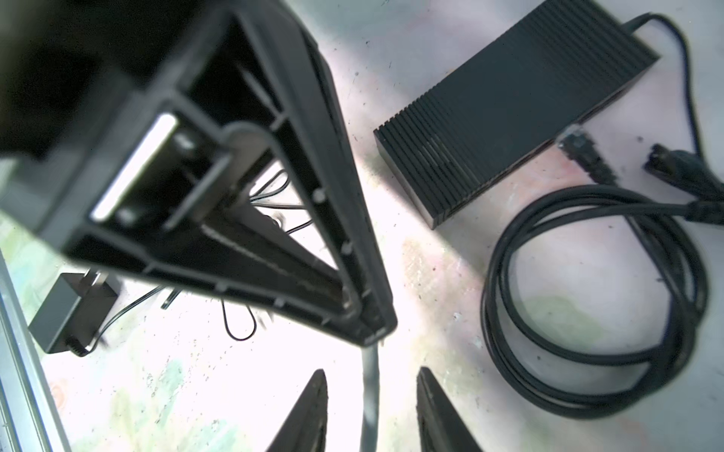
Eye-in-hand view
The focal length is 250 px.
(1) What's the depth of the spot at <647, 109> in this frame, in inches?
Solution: From the viewpoint of this photo, the spot at <647, 109> is 6.1 in away.
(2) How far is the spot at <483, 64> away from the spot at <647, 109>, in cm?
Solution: Measured in 3D, the distance from the spot at <483, 64> to the spot at <647, 109> is 10.3 cm.
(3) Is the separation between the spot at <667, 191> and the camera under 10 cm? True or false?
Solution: false
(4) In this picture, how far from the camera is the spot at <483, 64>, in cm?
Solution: From the viewpoint of this photo, the spot at <483, 64> is 15.5 cm away.
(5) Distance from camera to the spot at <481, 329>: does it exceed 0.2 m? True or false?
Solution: false
